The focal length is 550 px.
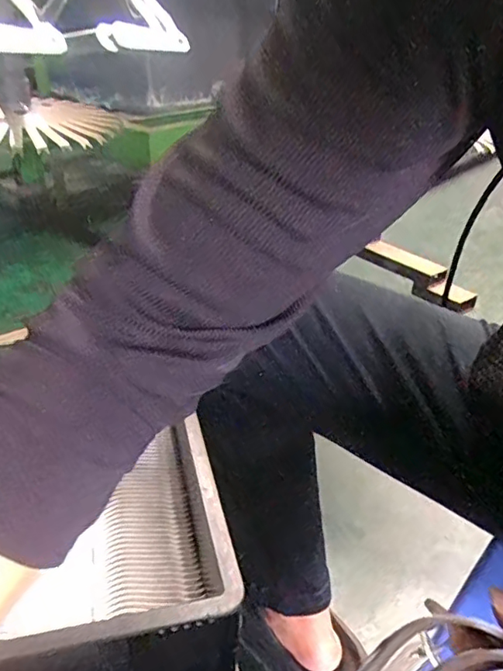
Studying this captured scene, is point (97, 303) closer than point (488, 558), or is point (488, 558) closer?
point (97, 303)

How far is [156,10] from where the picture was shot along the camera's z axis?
470 millimetres

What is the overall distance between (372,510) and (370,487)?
0.103ft

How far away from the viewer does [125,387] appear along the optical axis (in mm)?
228

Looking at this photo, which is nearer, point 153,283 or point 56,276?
point 153,283

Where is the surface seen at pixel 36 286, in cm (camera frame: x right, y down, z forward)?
(-53.9, -12.2, 136.6)

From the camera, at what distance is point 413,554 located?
73.9cm

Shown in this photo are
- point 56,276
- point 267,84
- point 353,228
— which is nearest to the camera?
point 267,84

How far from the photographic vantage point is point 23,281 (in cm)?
134.8

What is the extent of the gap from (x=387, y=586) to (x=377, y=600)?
0.075 feet

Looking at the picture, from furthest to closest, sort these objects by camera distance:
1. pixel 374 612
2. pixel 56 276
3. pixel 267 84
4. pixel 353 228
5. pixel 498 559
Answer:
pixel 56 276 > pixel 374 612 > pixel 498 559 > pixel 353 228 > pixel 267 84

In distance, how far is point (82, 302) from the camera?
0.731 feet

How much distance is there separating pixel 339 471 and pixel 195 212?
607mm

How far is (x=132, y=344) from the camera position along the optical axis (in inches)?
8.87

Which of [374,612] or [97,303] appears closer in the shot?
[97,303]

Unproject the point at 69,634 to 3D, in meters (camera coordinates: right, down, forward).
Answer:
(-0.099, 0.162, 0.294)

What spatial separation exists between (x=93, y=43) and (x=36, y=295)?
2.992ft

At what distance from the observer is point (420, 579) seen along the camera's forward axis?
722 millimetres

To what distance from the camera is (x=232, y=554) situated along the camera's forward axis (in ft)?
1.120

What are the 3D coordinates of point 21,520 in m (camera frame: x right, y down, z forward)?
(-0.088, 0.071, 0.208)

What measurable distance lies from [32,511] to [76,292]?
88mm

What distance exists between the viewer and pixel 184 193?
8.93 inches

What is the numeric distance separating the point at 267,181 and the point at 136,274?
2.61 inches
